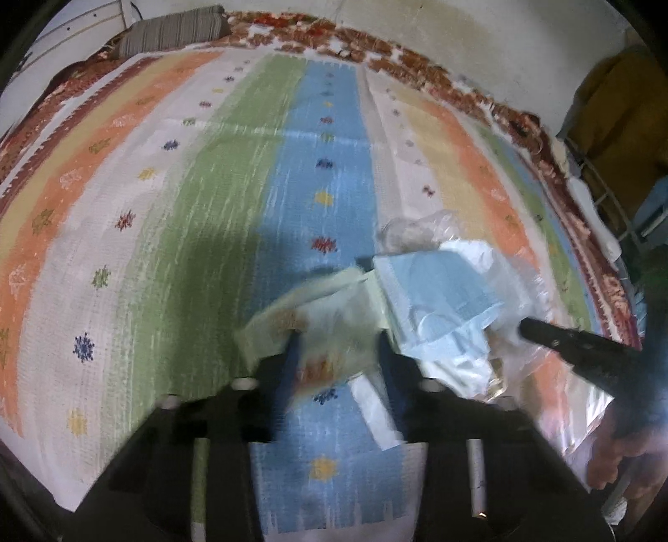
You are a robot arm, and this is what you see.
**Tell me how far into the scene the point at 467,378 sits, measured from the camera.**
148 mm

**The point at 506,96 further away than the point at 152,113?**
yes

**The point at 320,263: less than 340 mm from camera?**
yes

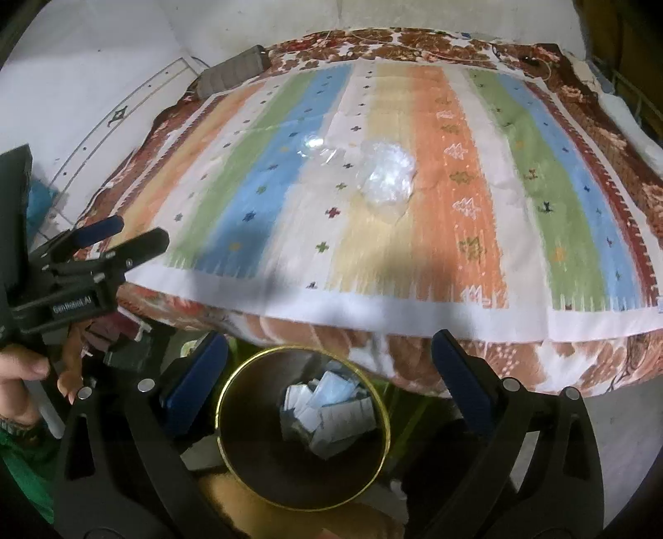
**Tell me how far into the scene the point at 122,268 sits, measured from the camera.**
111 mm

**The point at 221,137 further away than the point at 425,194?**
yes

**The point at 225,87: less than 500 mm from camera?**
no

